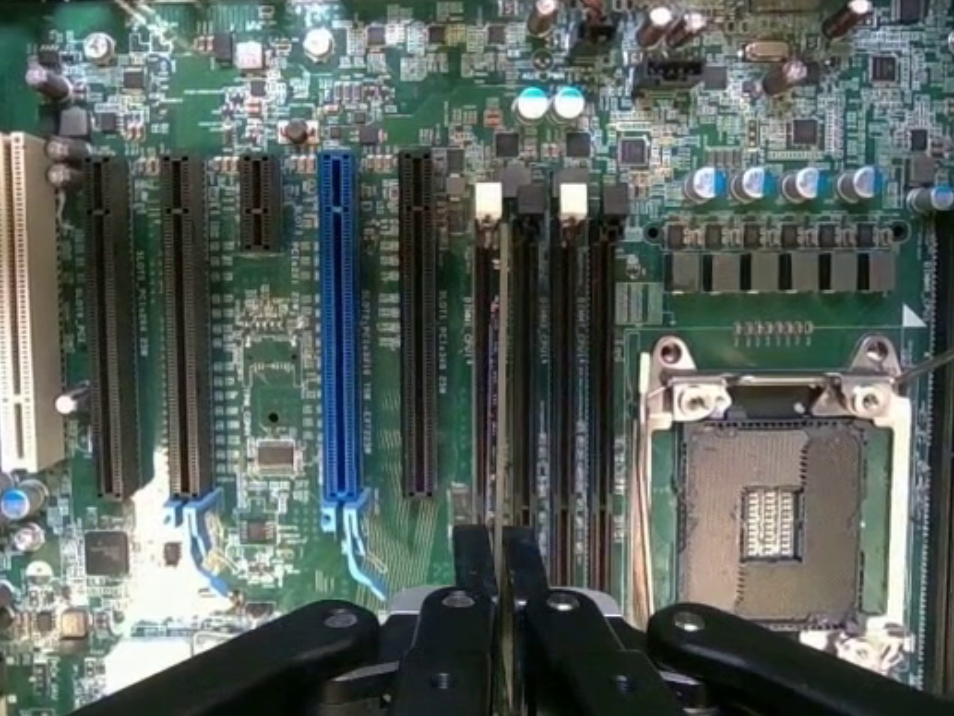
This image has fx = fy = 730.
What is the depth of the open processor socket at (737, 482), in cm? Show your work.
Physical size ≈ 7.5 cm
Edges: (638, 480), (909, 487)
Size in pixels = √((909 − 638)² + (487 − 480)²) = 271 px
Depth = focal length × physical size ÷ size in pixels = 730 × 7.5 ÷ 271 = 20.2 cm
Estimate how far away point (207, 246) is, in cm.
19.4
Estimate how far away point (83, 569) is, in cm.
20.0
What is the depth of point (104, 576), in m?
0.200
